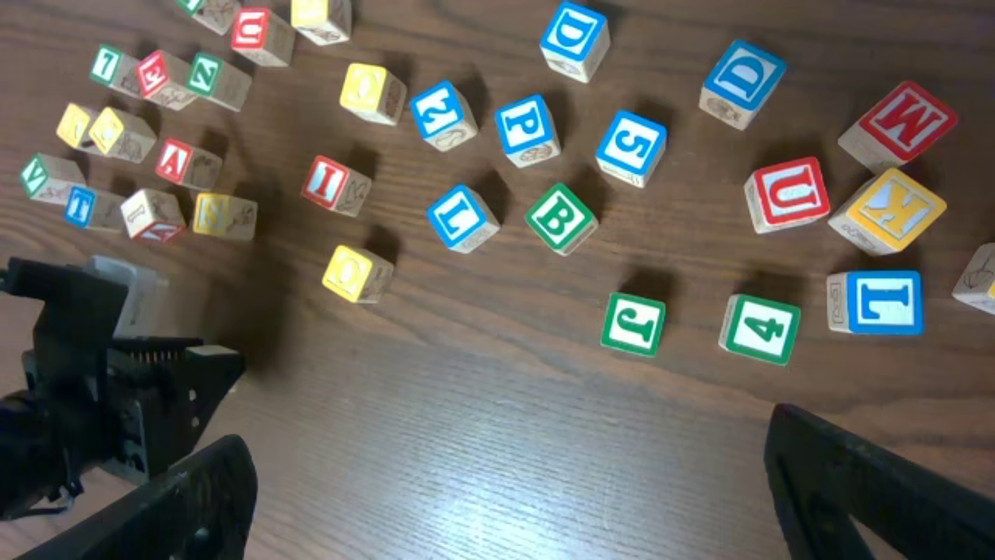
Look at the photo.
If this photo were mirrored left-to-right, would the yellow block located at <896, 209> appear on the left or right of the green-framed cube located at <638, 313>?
Left.
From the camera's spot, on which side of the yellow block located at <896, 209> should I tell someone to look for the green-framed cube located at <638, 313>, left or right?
Left.
